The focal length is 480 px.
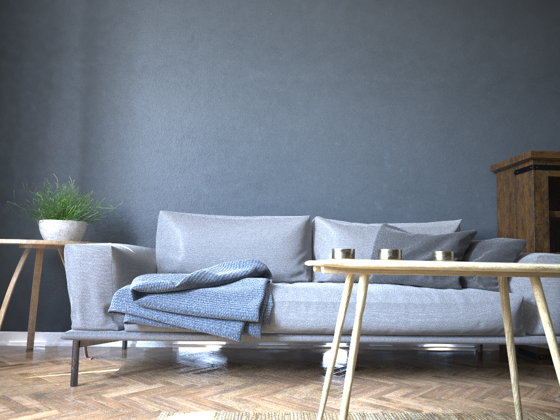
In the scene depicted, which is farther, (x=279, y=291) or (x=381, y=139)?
(x=381, y=139)

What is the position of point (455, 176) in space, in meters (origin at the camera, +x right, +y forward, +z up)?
(1.13, 3.12, 0.26)

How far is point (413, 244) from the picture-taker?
2.43 m

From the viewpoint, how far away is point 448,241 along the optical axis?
7.78 feet

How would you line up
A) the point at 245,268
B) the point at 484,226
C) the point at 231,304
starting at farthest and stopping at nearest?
the point at 484,226 > the point at 245,268 > the point at 231,304

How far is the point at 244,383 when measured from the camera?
6.91ft

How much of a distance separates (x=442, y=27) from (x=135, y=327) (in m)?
2.67

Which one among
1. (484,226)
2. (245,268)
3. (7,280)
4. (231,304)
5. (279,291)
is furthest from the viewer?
(484,226)

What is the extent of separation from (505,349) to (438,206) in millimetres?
956

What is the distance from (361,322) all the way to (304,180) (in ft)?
6.00

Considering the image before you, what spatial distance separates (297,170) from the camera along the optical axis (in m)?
3.07

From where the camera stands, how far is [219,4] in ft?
10.2

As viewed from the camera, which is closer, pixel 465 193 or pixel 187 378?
pixel 187 378

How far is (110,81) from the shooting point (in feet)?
9.97

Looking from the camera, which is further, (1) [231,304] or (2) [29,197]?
(2) [29,197]

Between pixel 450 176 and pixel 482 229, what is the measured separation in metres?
0.39

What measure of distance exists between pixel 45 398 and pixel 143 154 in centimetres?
160

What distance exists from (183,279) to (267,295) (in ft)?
1.20

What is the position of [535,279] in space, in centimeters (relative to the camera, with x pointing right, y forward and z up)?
(72, 136, -17)

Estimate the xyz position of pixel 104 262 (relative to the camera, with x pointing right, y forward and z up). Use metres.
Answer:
(-0.75, 2.07, -0.19)

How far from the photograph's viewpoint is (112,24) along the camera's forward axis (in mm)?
3069

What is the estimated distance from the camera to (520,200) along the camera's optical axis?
283cm

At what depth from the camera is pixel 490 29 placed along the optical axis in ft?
10.6
